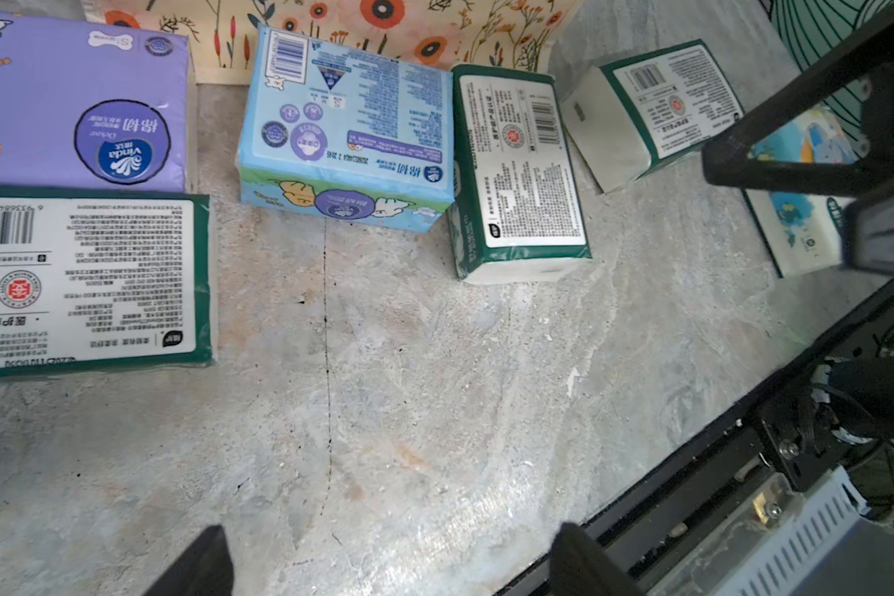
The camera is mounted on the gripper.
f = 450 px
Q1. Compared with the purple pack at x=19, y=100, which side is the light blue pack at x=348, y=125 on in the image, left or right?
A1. Right.

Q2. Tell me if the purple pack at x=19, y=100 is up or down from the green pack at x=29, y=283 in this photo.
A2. Up.

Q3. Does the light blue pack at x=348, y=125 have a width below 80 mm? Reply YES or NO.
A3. NO.

